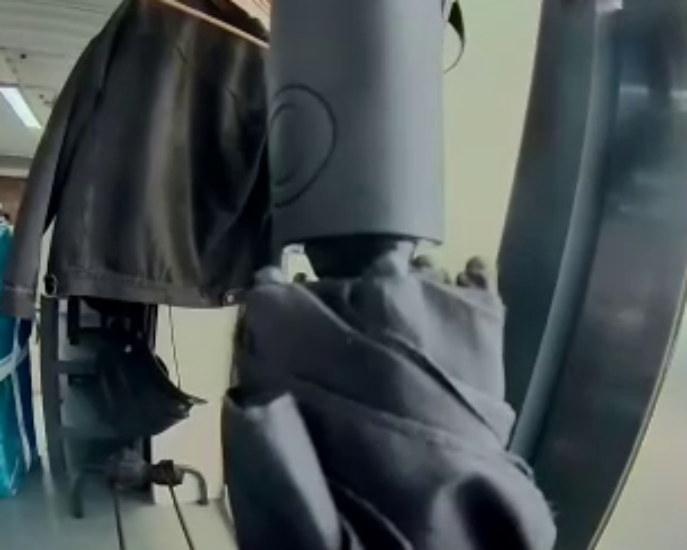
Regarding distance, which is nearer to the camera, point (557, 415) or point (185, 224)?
point (557, 415)

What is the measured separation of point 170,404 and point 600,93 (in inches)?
41.20

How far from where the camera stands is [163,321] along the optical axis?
93.2 centimetres

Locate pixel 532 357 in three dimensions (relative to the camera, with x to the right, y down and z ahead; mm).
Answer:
(177, 71, 282)

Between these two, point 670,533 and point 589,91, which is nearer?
point 670,533

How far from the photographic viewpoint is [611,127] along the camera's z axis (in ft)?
0.99

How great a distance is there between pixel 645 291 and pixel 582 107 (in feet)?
0.63

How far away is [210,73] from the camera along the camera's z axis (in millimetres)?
713

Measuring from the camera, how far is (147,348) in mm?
830

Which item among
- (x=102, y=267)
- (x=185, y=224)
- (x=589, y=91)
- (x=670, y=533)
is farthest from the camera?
(x=185, y=224)

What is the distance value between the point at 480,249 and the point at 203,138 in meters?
0.61

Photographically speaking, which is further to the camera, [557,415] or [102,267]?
[102,267]

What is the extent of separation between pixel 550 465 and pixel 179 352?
99.6cm

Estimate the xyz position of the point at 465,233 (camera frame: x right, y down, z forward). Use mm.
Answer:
(167, -63, 467)

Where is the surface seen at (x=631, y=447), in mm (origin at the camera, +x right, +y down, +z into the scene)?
(266, 145, 219)

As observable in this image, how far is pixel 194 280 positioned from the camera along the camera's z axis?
722mm

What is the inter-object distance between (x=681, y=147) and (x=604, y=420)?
11.25 inches

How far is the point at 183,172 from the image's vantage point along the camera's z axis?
70.0 cm

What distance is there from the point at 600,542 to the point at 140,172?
87.5 centimetres

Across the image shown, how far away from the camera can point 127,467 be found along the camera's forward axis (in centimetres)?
82.0

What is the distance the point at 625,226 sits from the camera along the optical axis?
279mm

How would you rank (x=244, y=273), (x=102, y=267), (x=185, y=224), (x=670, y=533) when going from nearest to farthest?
(x=670, y=533) < (x=102, y=267) < (x=185, y=224) < (x=244, y=273)

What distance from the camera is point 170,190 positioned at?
26.29 inches
